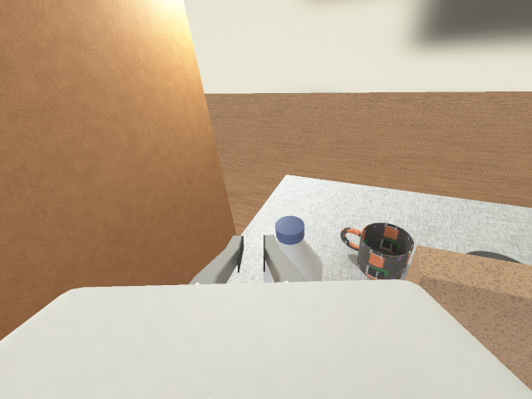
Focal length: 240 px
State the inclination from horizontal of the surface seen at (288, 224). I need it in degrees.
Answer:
About 0°.
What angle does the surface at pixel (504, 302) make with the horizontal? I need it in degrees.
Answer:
About 90°.
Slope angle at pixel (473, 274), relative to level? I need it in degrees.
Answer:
About 0°.
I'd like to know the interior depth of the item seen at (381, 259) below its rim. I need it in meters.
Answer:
About 0.06 meters.
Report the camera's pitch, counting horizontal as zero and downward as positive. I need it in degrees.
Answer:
About 35°.
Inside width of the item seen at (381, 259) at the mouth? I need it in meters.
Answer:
About 0.08 meters.
